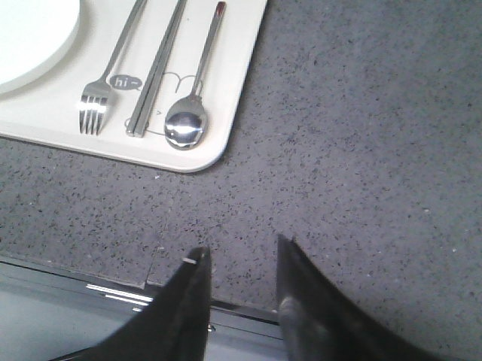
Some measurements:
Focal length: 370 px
[request] After a horizontal flip of this photo, the spoon at (x=186, y=118) would be on which side of the gripper: left or right?
[reply] Right.
[request] After a horizontal flip of the picture, which one should I tell a viewer is the rightmost, the slim metal utensil handle at (x=108, y=69) or the spoon at (x=186, y=118)?
[reply] The slim metal utensil handle.
[request] On which side of the fork at (x=96, y=92), right or left as the camera sees it, should a brace go so it doesn't tip when the gripper pushes it sideways?
[reply] Left.
[request] To drag the fork at (x=96, y=92) away from the centre of the photo, which way should it be pulled, right or left?
[reply] Left.
[request] If the photo were rotated 360 degrees, which side would the slim metal utensil handle at (x=108, y=69) end up on, left or right?
[reply] Left.
